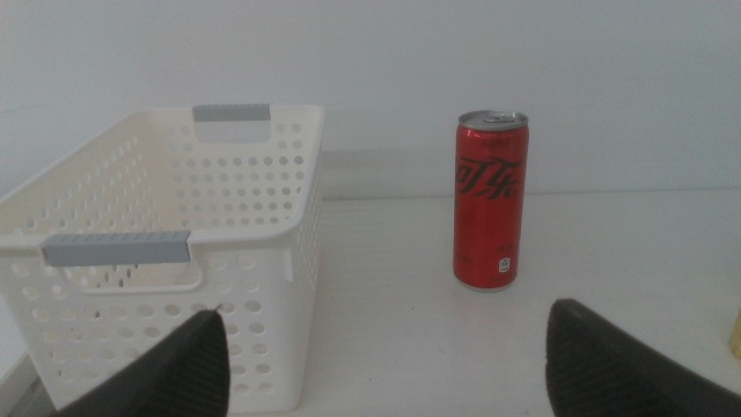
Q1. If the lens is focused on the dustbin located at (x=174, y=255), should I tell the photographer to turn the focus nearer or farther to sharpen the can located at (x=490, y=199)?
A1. farther

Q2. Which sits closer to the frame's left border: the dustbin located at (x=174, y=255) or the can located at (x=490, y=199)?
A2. the dustbin

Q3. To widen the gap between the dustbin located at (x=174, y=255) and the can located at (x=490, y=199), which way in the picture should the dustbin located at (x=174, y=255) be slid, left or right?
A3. left

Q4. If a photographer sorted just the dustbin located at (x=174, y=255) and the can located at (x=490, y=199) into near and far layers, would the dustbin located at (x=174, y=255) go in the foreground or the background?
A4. the foreground

